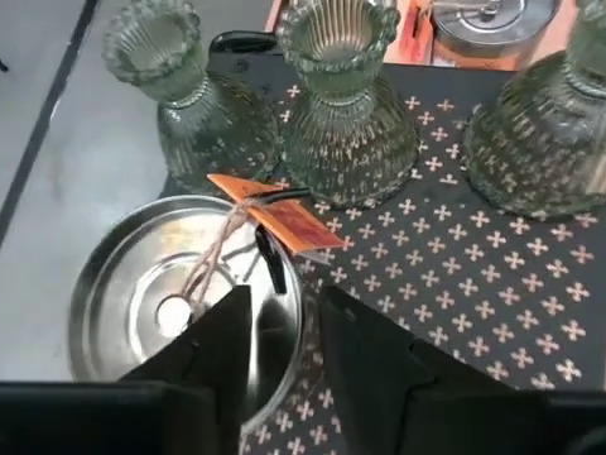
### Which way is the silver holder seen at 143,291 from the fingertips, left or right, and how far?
4 centimeters left.

